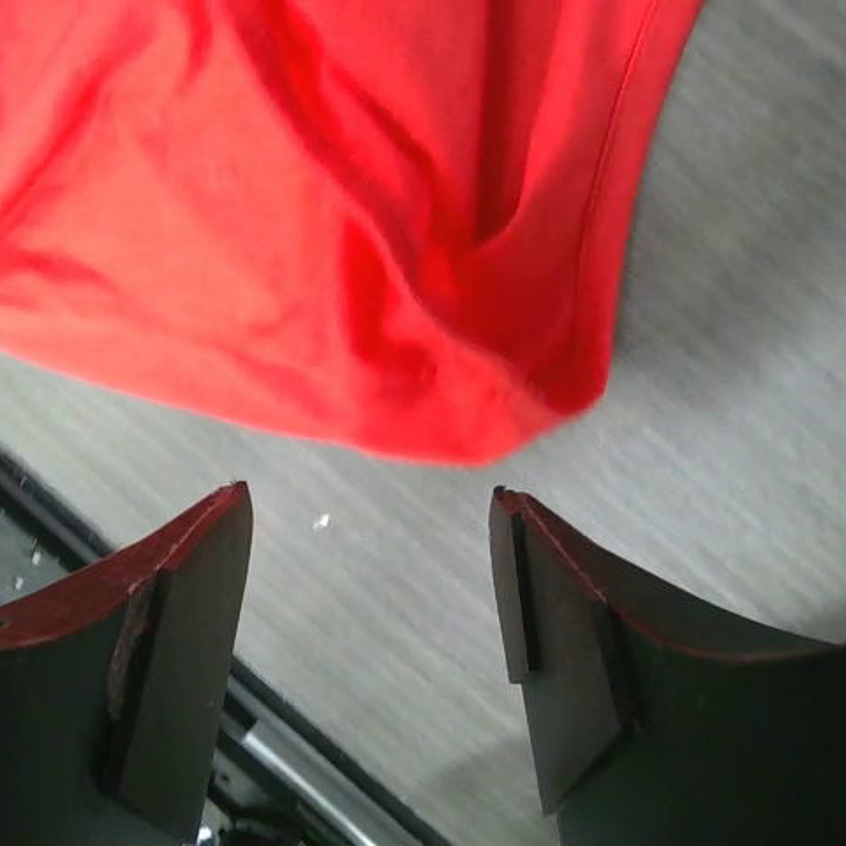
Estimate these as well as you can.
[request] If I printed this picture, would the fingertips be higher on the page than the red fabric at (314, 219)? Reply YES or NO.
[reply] NO
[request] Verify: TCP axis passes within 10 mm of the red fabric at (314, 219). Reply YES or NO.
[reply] NO
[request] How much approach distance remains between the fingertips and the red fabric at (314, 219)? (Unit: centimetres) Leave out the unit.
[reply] 7.5
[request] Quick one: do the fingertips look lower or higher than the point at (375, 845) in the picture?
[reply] higher
